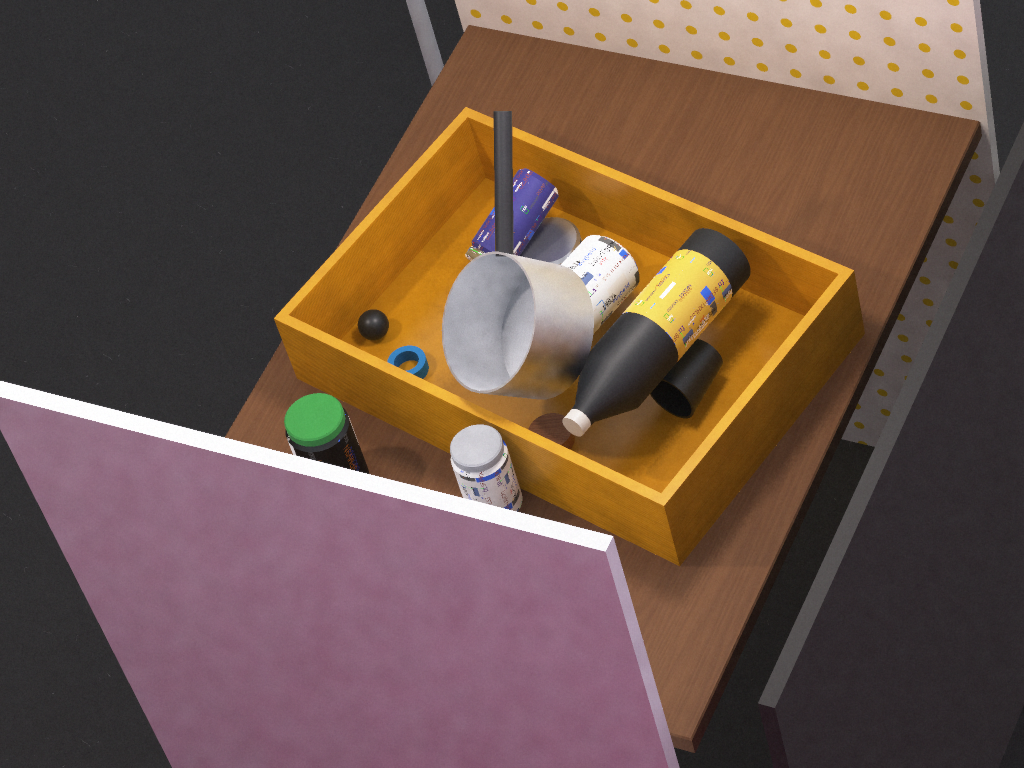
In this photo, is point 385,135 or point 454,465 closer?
point 454,465

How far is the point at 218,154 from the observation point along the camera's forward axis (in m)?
5.547

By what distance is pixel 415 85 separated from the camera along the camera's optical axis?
555.9cm

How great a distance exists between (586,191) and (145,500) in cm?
81.4

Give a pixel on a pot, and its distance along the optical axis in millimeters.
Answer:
[515,308], 3999 millimeters

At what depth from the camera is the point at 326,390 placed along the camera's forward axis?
413.1 centimetres

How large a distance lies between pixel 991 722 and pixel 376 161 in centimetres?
159.4

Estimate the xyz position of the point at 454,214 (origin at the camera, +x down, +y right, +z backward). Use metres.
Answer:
(-0.221, -0.075, -4.283)

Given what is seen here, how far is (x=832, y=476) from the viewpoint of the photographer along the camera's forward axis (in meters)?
4.874

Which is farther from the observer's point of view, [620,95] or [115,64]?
[115,64]

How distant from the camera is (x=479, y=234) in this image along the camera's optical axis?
4.140 metres

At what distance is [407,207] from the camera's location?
4.192 metres

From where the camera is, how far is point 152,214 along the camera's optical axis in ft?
18.006

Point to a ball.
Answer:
(373,324)

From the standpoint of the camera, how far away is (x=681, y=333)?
3922mm

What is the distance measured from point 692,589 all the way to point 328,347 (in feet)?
1.826

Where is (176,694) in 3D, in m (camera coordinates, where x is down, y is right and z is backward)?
(0.381, -0.412, -4.027)

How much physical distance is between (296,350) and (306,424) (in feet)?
0.622

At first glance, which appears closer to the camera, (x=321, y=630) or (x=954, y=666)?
(x=321, y=630)
